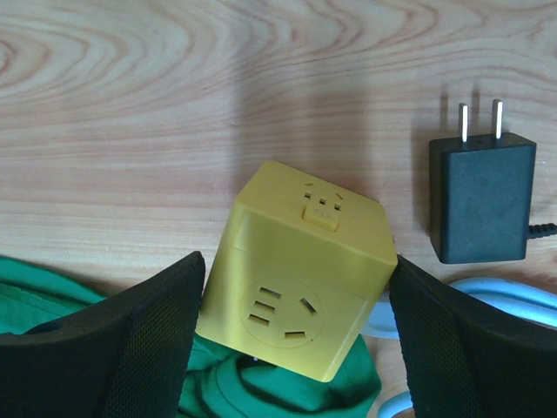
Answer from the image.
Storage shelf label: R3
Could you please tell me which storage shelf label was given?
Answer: The storage shelf label given is R3.
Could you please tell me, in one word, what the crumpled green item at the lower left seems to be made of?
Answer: Fabric
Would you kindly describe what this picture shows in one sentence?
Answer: A gripper's two dark fingers are around a yellow cube-shaped power socket above a wood-grain surface, with a black power adapter, a green cloth and a light blue item nearby.
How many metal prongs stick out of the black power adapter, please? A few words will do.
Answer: Two metal prongs
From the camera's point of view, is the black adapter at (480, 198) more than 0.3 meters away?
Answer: Nope.
